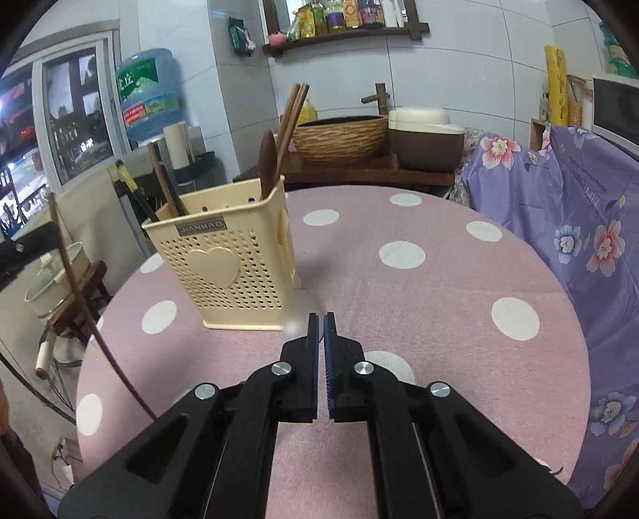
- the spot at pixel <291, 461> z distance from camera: 15.2 cm
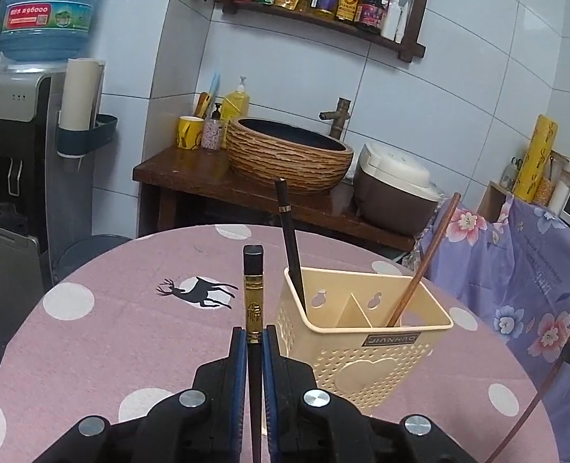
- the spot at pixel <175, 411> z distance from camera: 6.5 cm
